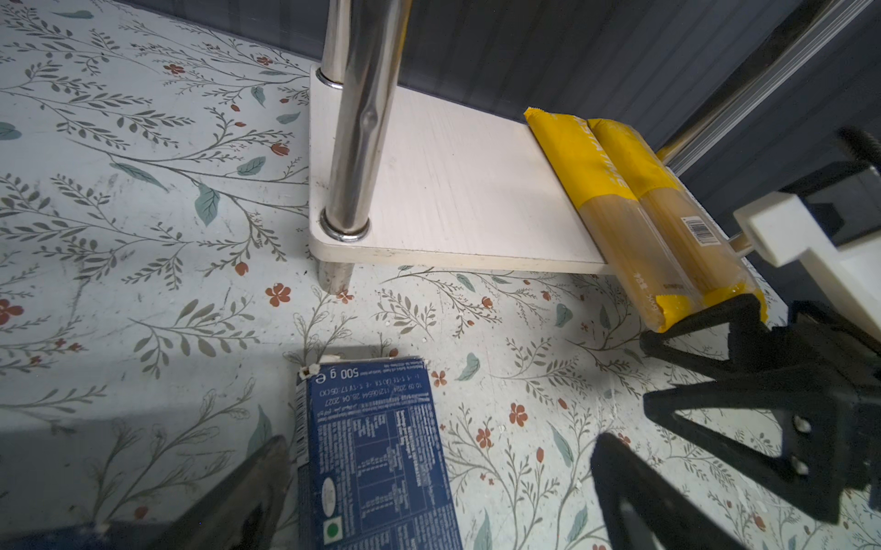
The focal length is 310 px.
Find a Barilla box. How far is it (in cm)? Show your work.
Pixel: (374, 482)
Opposite edges: (297, 460), (442, 453)
Apparent size = sqrt((442 - 297)^2 + (460 - 453)^2) = 145 px
True size: about 7.6 cm
Depth = focal length * true size / apparent size = 310 * 7.6 / 145 = 16.2 cm
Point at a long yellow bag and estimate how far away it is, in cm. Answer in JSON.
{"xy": [659, 289], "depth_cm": 24.4}
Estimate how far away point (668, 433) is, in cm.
28.8
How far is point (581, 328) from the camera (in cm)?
32.0
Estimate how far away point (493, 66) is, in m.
0.50
